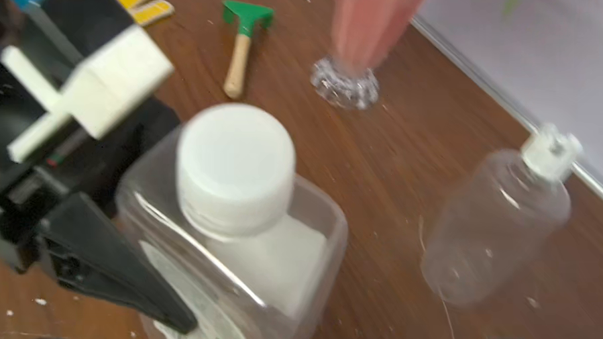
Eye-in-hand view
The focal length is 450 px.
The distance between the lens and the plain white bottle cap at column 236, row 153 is 14.3 cm.
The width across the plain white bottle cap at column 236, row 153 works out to 3.7 cm.
